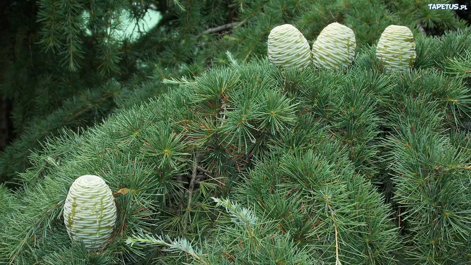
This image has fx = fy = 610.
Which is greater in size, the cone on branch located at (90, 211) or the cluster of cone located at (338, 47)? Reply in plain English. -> In reality, between the cone on branch located at (90, 211) and the cluster of cone located at (338, 47), the bigger object is the cluster of cone.
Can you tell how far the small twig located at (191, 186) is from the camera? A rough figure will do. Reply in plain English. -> Looking through the camera, the small twig located at (191, 186) is about 0.76m away.
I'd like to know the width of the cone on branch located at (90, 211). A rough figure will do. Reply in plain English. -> Width-wise, the cone on branch located at (90, 211) comes in at 0.06m.
